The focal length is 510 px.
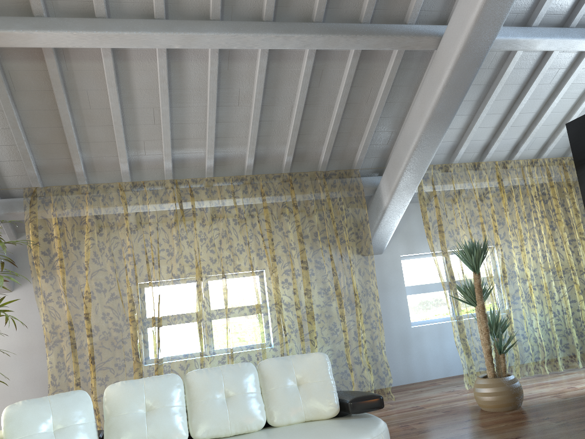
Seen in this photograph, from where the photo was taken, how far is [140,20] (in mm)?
3853

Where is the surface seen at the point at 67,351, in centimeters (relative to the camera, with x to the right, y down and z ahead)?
(-460, 269, 1036)

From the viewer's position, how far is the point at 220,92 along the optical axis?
4676 millimetres

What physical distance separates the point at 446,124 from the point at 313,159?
152cm

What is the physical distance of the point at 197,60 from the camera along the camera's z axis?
4.36 m

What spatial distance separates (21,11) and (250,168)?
254cm

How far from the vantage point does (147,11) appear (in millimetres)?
3914

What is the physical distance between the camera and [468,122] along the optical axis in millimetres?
5752

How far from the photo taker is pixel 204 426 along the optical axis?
10.00 ft

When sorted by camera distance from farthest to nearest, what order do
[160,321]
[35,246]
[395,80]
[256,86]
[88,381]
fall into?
[35,246], [160,321], [88,381], [395,80], [256,86]

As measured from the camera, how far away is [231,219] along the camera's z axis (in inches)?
446

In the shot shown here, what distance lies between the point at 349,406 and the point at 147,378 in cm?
127

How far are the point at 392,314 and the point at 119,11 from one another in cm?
461

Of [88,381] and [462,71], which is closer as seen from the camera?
[462,71]

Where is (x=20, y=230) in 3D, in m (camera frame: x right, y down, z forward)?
(-3.00, 0.12, 5.59)

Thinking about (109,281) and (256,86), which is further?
(109,281)

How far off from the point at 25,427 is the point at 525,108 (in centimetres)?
563

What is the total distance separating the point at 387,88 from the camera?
499cm

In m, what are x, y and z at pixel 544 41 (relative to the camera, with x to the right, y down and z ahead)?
(2.33, -1.64, 4.68)

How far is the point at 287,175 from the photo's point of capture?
11.4m

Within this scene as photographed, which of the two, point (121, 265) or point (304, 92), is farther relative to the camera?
point (121, 265)

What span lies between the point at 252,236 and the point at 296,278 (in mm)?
1446

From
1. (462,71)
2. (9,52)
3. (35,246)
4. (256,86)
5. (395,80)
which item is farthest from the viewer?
(35,246)
